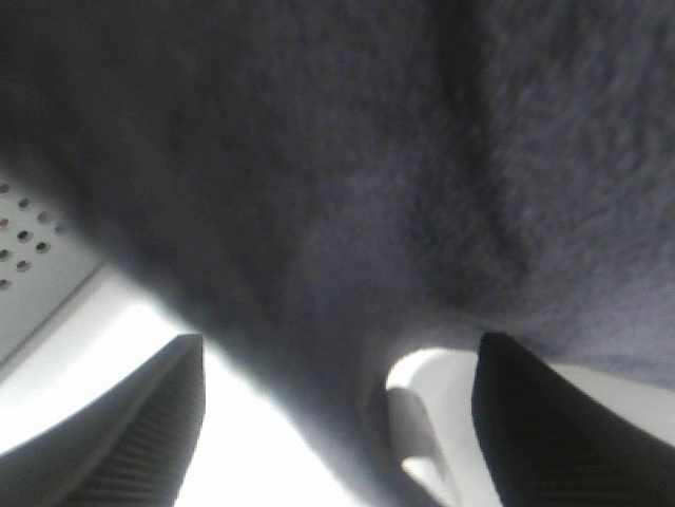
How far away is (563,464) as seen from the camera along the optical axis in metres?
0.08

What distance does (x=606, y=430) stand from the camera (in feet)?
0.26

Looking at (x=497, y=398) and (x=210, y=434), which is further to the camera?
(x=210, y=434)

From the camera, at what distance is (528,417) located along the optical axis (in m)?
0.09

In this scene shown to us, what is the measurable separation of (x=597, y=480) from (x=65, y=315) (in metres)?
0.20

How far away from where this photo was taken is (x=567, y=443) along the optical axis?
3.14 inches

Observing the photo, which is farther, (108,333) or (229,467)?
(108,333)

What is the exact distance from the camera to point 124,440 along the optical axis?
0.08m

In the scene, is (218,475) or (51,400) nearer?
(218,475)

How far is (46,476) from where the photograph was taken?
0.214 feet

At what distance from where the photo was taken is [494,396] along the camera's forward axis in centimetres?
10.8

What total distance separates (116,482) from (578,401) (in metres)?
0.07

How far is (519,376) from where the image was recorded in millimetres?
98

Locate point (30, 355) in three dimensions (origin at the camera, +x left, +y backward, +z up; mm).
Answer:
(121, -209, -47)

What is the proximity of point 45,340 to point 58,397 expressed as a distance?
24mm

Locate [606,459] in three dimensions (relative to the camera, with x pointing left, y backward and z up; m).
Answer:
(-0.036, -0.072, -0.030)
